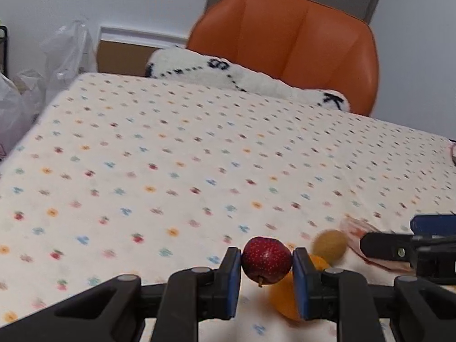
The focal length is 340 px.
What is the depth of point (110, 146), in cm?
28.9
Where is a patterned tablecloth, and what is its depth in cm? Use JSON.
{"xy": [162, 162], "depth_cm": 29.5}
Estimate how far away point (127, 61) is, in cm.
145.8
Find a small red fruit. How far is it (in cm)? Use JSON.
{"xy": [267, 260], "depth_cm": 14.7}
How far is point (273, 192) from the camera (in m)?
0.309
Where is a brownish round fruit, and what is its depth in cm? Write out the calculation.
Position in the image: (330, 244)
Edges: (314, 239), (345, 252)
Size in the image = √((345 - 314)² + (252 - 239)²) = 34 px
Actual size ≈ 2.6 cm
Distance = focal length × actual size / size in the image = 340 × 2.6 / 34 = 26.0 cm
